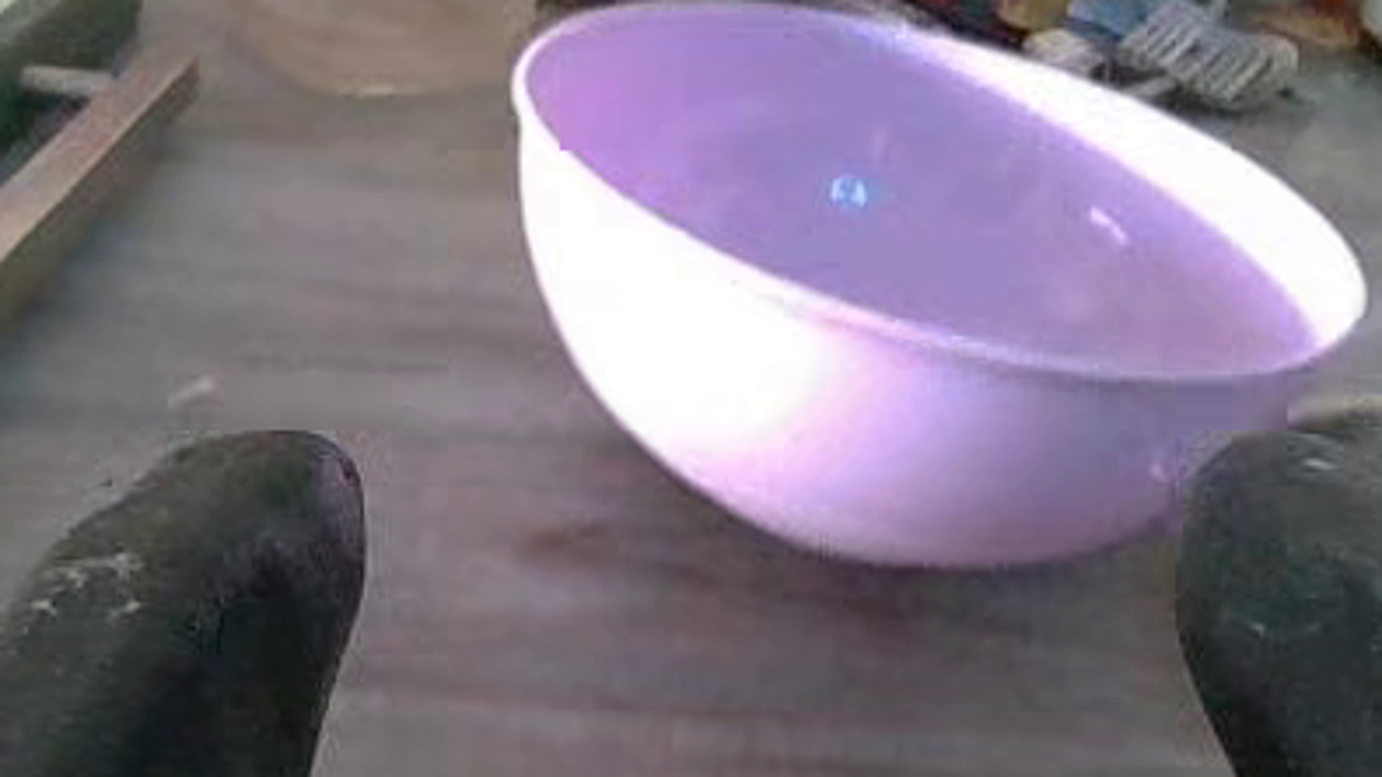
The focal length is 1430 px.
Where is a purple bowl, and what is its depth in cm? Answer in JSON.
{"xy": [914, 271], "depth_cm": 28.0}
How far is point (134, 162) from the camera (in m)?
0.30
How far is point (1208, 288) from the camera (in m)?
0.25
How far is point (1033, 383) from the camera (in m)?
0.18
